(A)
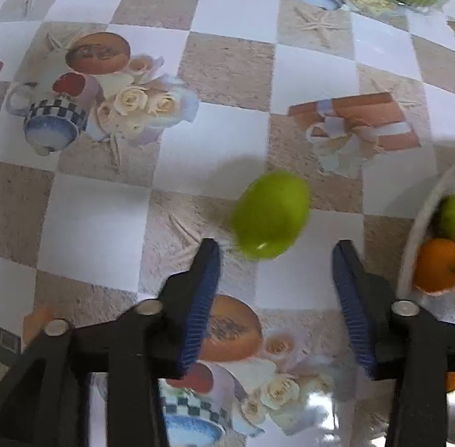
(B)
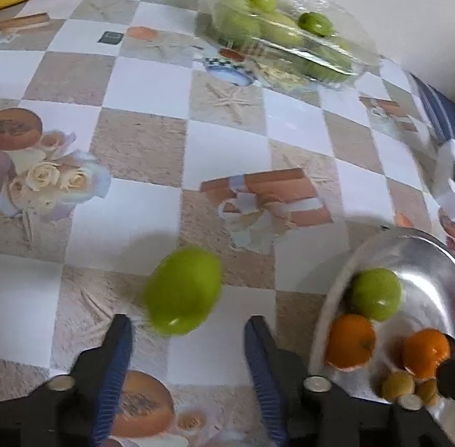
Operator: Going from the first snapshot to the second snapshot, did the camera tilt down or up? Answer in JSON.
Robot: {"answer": "up"}
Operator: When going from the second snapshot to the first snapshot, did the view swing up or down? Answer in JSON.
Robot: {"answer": "down"}
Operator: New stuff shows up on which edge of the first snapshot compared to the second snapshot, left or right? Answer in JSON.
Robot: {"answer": "left"}
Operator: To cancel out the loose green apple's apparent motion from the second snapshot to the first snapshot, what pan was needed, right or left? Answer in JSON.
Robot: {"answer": "right"}
